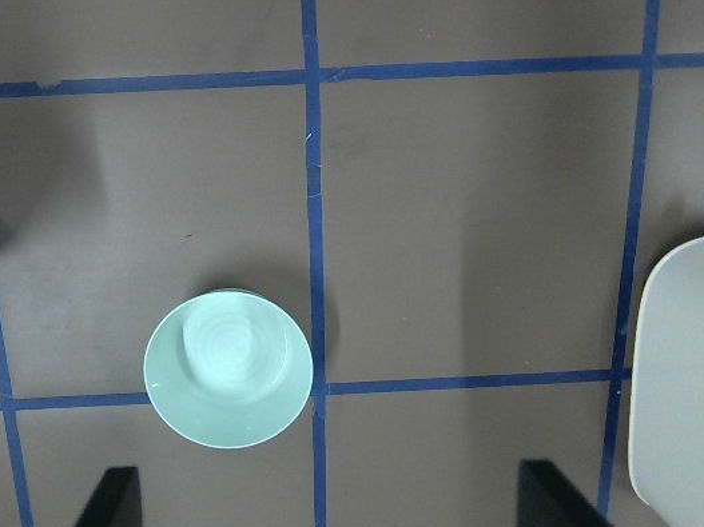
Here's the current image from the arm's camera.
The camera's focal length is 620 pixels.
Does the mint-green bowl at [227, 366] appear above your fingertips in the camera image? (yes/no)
Yes
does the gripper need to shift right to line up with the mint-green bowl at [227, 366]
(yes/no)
No
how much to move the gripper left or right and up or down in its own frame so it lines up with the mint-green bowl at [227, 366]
54 millimeters to the left, 61 millimeters down
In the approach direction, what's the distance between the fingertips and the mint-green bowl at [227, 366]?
About 313 millimeters
